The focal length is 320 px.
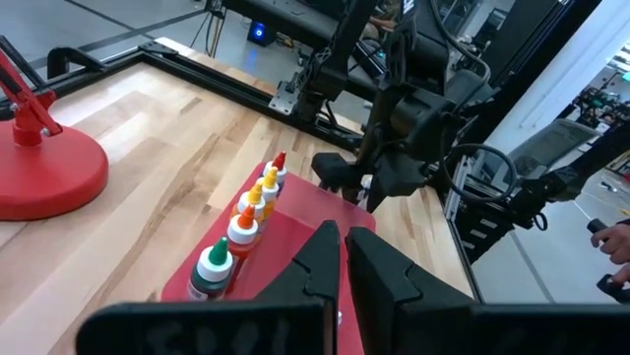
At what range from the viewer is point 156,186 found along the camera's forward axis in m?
0.43

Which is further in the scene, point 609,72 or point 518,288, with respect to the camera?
point 609,72

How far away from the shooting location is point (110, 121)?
0.48 m

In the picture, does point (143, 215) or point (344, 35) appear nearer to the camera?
point (143, 215)

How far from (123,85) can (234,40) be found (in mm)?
3250

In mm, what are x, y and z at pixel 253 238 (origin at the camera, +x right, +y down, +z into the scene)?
(-63, 56, 312)

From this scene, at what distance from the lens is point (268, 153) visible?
59.7 centimetres

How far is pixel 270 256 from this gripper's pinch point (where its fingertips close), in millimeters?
326

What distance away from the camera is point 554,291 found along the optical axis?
7.719 feet

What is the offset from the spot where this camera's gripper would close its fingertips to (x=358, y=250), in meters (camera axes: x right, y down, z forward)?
(0.001, 0.000, -0.025)

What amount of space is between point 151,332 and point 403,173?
41.1cm

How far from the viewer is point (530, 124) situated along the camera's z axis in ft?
12.07

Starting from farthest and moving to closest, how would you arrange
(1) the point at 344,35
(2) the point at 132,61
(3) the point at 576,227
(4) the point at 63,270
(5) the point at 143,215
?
(3) the point at 576,227 > (2) the point at 132,61 > (1) the point at 344,35 > (5) the point at 143,215 > (4) the point at 63,270

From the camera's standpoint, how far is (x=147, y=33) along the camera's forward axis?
2.86 metres

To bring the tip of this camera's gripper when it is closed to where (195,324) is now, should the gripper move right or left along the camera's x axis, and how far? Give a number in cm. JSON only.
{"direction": "left", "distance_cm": 2.3}

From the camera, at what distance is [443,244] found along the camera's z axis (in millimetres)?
608

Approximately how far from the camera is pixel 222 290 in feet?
0.91

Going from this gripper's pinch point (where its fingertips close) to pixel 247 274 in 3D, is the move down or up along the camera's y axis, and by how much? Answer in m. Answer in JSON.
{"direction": "down", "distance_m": 0.094}

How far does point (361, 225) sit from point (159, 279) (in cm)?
27.1

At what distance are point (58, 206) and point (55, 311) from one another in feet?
0.38

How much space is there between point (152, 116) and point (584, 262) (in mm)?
3736

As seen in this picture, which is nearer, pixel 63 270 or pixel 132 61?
pixel 63 270

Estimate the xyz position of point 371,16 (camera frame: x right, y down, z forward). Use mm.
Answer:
(100, -307, 593)

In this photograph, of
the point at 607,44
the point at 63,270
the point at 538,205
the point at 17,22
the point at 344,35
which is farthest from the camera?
the point at 607,44

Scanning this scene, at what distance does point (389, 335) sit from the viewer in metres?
0.06

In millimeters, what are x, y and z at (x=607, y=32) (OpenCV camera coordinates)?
(2832, -1450, 3088)

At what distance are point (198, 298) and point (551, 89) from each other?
14.065ft
